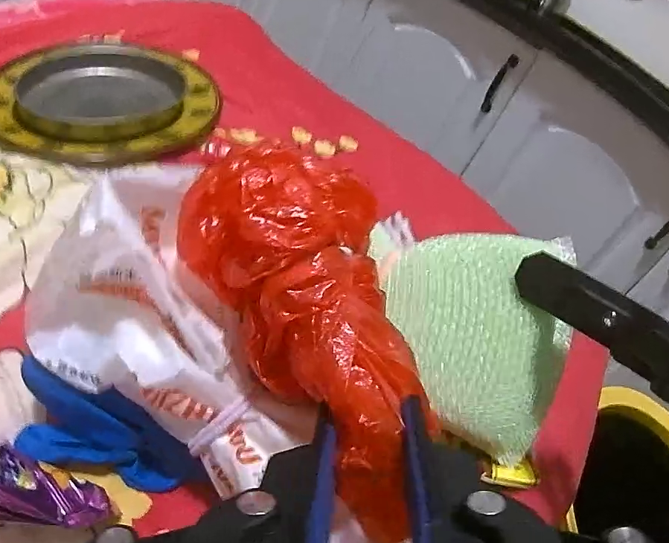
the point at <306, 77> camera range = 44 cm.
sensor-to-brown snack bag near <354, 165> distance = Brown snack bag not found.
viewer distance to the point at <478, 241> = 17 cm.
